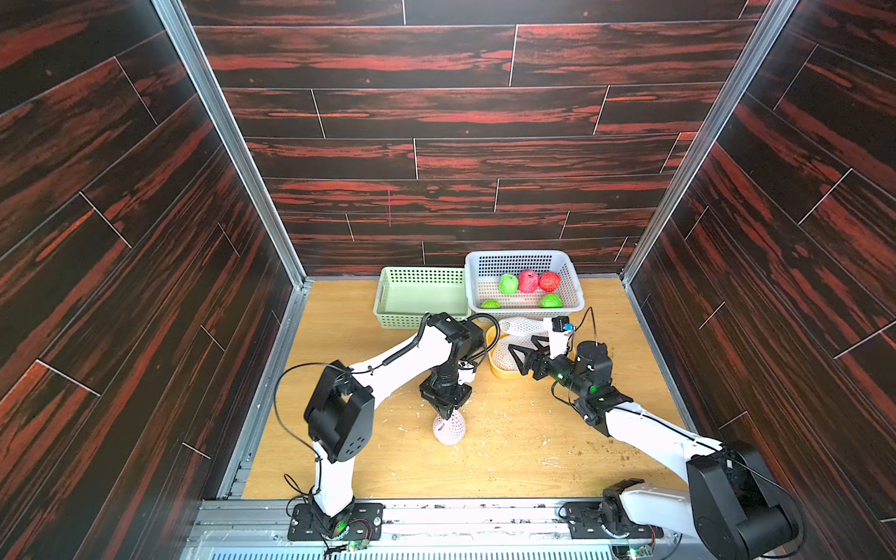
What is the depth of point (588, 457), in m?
0.844
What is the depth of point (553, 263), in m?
1.174
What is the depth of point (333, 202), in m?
1.011
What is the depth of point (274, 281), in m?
1.098
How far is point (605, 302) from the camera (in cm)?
116.1
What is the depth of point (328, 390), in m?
0.495
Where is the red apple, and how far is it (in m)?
(549, 282), 1.124 m
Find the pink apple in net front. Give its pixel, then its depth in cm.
(528, 281), 112.1 cm
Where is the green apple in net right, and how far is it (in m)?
(509, 284), 1.129 m
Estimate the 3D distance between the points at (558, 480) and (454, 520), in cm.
26.1
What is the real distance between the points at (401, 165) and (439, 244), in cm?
29.6
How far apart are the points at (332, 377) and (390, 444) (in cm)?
44.3
